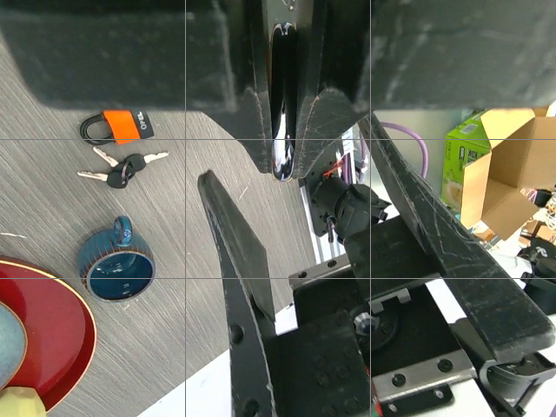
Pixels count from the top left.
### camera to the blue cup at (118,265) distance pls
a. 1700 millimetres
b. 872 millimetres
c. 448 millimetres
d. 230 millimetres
c

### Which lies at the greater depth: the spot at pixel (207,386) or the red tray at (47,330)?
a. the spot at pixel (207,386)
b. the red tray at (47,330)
a

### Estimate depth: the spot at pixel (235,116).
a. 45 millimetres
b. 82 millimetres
b

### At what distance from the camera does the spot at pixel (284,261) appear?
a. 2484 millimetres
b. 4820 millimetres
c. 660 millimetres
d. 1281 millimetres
c

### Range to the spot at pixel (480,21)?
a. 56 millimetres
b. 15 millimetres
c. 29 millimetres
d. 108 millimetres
c

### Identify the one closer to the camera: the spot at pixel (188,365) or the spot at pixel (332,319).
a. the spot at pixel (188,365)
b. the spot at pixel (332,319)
b

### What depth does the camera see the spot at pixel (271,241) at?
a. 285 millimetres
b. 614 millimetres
b

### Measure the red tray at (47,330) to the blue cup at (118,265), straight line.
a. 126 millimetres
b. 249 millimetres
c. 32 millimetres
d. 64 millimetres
a

